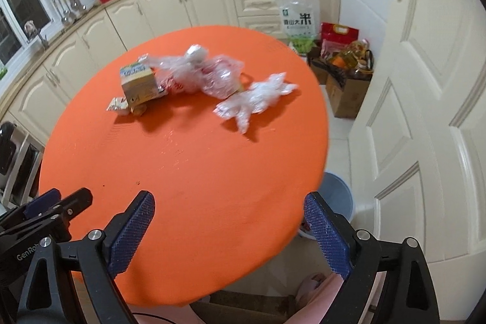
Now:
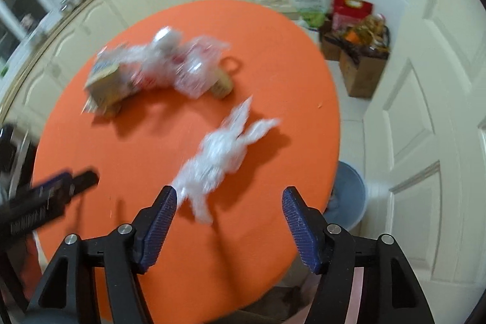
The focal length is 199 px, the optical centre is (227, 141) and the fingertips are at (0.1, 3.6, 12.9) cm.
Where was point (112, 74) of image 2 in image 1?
[147, 76]
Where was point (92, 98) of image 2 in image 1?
[125, 96]
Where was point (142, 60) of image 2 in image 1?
[174, 68]
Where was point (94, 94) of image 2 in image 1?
[128, 92]
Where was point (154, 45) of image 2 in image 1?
[187, 57]
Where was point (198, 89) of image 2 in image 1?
[225, 93]
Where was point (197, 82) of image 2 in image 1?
[224, 88]
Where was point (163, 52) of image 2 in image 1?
[193, 64]
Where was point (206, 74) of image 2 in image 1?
[232, 82]
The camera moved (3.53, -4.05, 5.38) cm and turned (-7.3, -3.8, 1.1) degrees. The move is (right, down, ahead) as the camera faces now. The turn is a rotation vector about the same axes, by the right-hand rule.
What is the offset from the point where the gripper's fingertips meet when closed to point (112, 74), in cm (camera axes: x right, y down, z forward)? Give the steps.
Match in image 1: (147, 76)
Lens distortion: too large to triangulate
Depth ~ 18.2 cm
Right of the camera ~ -12.6 cm
Down from the camera ~ -7.3 cm
Offset = (right, down, depth) - fingertips = (-12.6, -7.3, 18.2) - (0.1, 3.6, 12.9) = (-12.7, -10.9, 5.3) cm
Between the fingers? no
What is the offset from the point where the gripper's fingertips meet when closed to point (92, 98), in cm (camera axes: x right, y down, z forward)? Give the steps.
Match in image 1: (125, 96)
Lens distortion: too large to triangulate
Depth ~ 18.9 cm
Right of the camera ~ -15.7 cm
Down from the camera ~ -5.0 cm
Offset = (right, down, depth) - fingertips = (-15.7, -5.0, 18.9) - (0.1, 3.6, 12.9) = (-15.8, -8.6, 6.0) cm
Between the fingers? no
